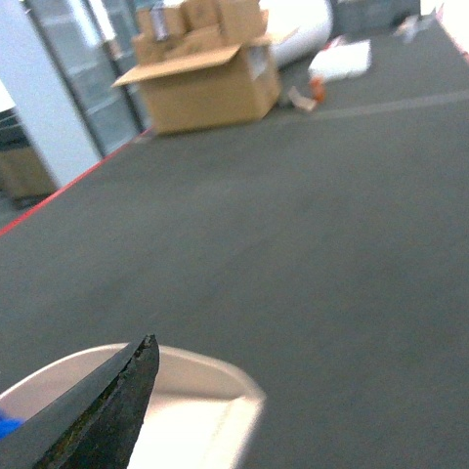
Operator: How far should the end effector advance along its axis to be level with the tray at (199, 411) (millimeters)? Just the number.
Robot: 116
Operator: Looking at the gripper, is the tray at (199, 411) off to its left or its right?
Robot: left
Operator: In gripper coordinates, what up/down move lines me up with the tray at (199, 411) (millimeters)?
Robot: down: 192
